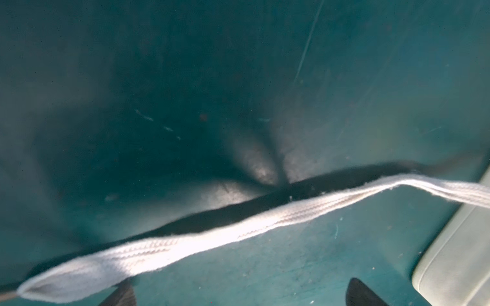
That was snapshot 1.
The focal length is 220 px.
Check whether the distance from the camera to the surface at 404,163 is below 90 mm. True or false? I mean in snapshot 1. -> false
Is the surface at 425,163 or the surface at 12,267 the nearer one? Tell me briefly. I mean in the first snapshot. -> the surface at 12,267
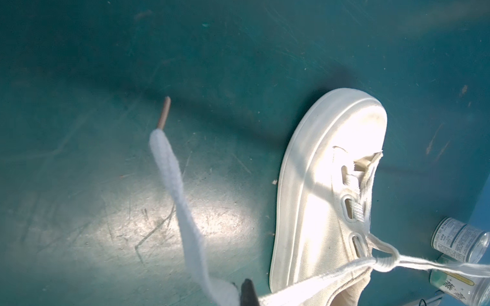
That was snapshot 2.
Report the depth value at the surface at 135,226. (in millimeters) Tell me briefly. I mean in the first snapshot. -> Around 85 mm.
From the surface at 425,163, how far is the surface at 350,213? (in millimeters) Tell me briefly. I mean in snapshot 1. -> Close to 48 mm.
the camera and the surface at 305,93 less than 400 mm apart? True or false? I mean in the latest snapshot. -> true
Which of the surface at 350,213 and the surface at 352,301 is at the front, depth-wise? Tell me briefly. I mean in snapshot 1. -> The surface at 352,301 is nearer.
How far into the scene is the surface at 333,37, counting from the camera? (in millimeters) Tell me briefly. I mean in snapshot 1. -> Somewhere near 75 mm.
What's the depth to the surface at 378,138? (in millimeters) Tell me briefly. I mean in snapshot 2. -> I'd estimate 217 mm.
